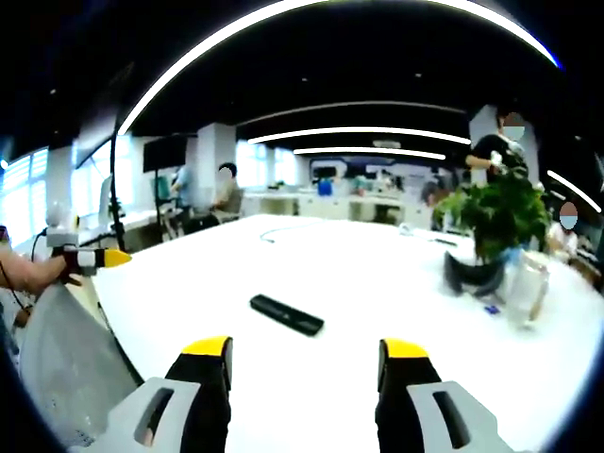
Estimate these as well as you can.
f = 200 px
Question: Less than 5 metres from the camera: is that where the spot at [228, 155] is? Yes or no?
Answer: yes

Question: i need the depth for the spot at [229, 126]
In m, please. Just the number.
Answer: 3.57

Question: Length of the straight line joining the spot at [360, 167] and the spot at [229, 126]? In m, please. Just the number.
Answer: 3.35

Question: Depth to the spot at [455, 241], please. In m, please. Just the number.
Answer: 0.79

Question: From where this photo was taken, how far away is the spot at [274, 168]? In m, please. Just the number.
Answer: 5.04

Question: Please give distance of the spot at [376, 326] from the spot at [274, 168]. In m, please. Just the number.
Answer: 5.27

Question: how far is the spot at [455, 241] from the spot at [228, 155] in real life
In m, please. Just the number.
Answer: 4.20

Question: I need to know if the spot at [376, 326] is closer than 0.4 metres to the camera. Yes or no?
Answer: yes

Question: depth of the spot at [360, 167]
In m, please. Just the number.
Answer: 4.80

